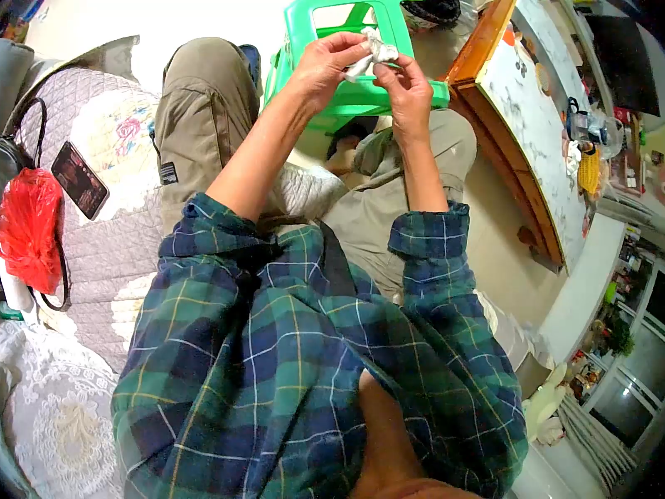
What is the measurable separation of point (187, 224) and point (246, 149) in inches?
4.12

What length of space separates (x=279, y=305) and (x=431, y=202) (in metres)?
0.240

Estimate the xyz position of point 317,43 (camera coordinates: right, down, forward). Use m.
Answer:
(-0.015, -0.248, 0.235)

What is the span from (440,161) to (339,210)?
205 mm

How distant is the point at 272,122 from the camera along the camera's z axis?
250mm

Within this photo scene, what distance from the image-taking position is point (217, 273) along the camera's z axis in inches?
9.17

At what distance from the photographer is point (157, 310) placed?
18.6 centimetres

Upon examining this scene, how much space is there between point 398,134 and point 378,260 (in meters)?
0.202

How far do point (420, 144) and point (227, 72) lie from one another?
261mm

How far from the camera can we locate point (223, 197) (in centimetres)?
25.2

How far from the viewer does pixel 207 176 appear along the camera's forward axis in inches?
11.58

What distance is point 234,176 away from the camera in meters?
0.251

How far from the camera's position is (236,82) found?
260 millimetres

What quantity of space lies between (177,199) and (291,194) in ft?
0.744

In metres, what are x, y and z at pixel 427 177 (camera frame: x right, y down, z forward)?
(0.129, -0.096, 0.318)

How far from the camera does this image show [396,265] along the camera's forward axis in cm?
42.1

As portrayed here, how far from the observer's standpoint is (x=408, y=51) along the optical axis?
0.313 meters

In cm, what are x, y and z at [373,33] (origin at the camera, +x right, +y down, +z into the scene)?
(5.2, -25.0, 21.6)
